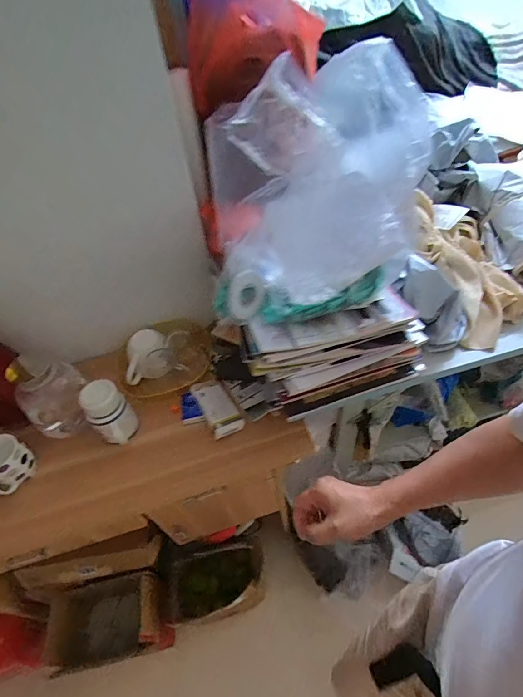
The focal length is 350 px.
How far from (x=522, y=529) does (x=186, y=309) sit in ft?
4.045

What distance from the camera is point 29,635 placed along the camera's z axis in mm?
1067

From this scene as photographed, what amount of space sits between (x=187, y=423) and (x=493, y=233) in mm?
949

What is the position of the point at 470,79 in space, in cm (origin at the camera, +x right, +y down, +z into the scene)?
(124.9, -160.7, 210.1)

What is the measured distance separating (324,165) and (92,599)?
1439 millimetres

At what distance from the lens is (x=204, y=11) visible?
65.1cm

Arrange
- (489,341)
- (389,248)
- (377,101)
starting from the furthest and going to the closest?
(489,341), (389,248), (377,101)

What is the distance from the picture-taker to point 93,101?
26.94 inches

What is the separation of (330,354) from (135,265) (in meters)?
0.618

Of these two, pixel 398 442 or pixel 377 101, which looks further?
pixel 398 442

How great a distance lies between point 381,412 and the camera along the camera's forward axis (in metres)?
1.060

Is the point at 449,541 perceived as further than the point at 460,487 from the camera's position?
Yes

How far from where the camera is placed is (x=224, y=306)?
597 mm

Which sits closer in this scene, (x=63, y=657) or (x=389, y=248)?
(x=389, y=248)

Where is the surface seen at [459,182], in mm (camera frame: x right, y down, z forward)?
(555, -467, 987)

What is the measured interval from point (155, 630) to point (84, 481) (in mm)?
579

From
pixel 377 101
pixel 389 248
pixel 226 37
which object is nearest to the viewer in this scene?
pixel 377 101

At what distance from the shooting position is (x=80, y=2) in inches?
22.15

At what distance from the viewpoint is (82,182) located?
816mm

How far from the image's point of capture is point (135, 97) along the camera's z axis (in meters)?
0.658

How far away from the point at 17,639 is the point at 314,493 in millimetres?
1203

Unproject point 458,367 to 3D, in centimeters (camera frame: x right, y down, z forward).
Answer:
(43.5, 4.2, 77.5)

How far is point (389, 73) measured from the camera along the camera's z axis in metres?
0.476
